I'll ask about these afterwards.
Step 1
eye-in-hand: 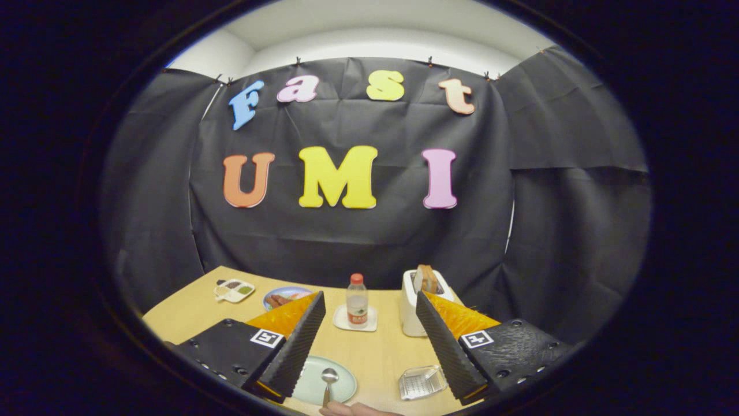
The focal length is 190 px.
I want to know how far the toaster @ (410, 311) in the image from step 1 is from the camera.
From where the picture was taken, the toaster @ (410, 311) in the image from step 1 is about 39.3cm away.
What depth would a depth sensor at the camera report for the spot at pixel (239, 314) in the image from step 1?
Seen from the camera, the spot at pixel (239, 314) in the image from step 1 lies at a depth of 40.3cm.
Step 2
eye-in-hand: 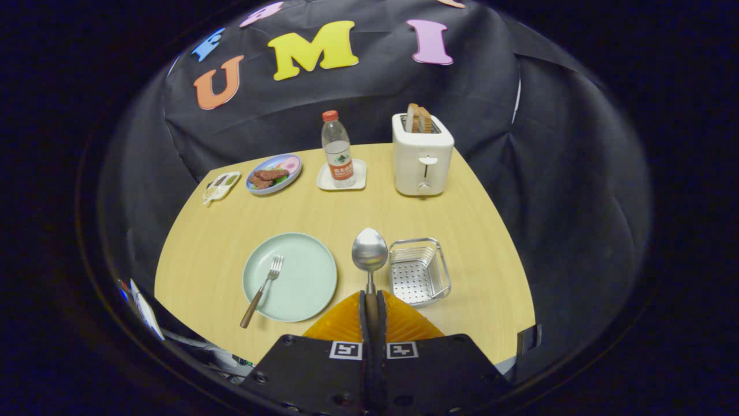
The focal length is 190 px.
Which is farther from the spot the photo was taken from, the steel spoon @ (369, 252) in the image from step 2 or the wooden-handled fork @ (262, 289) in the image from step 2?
Ranking the steel spoon @ (369, 252) in the image from step 2 and the wooden-handled fork @ (262, 289) in the image from step 2 by depth, the farther comes out as the wooden-handled fork.
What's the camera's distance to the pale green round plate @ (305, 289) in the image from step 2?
The range from the camera to the pale green round plate @ (305, 289) in the image from step 2 is 29.2cm.
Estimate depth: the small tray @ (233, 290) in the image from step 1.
The distance from the camera to the small tray @ (233, 290) in the image from step 1 is 50.7cm.
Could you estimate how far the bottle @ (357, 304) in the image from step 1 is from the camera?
Looking through the camera, the bottle @ (357, 304) in the image from step 1 is about 41.8cm away.
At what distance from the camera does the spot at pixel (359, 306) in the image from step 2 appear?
The distance from the camera to the spot at pixel (359, 306) in the image from step 2 is 10.9cm.
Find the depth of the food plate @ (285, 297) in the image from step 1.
From the look of it, the food plate @ (285, 297) in the image from step 1 is 55.2cm from the camera.
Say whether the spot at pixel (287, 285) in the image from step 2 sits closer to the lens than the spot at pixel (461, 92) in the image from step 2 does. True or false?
True
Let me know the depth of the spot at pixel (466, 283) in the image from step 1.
The spot at pixel (466, 283) in the image from step 1 is at a depth of 82.0cm.
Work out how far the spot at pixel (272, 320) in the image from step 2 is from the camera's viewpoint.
Measured from the camera, the spot at pixel (272, 320) in the image from step 2 is 24.4cm away.
